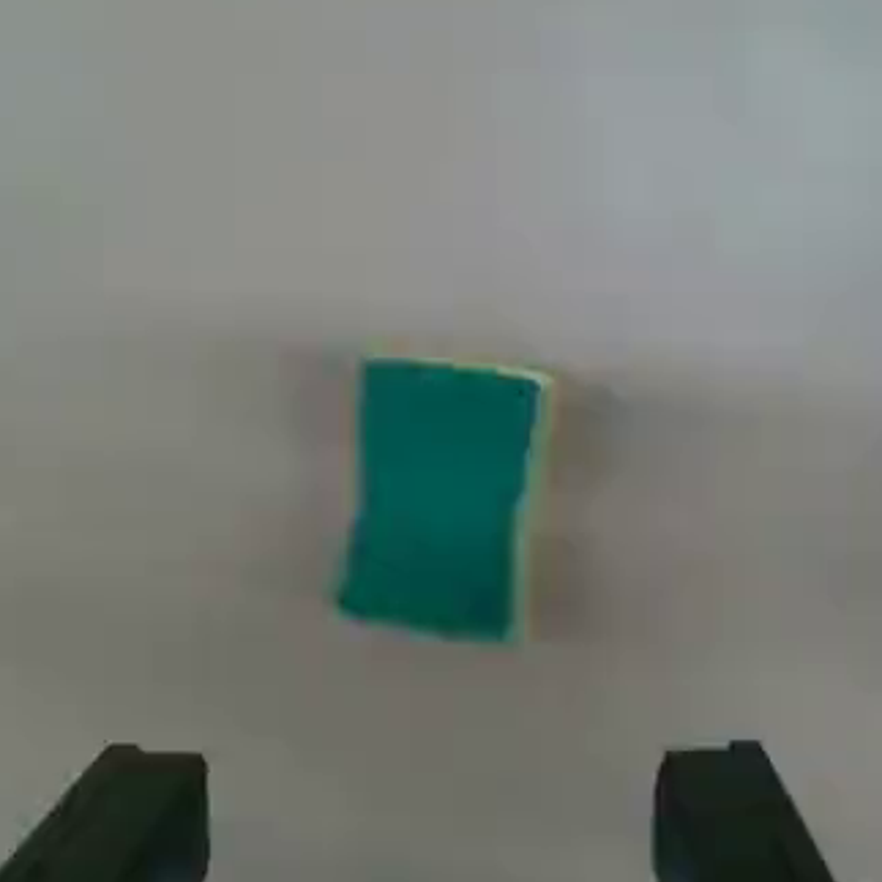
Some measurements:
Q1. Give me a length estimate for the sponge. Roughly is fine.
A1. About 0.10 m.

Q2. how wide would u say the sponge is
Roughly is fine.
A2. About 0.06 m.

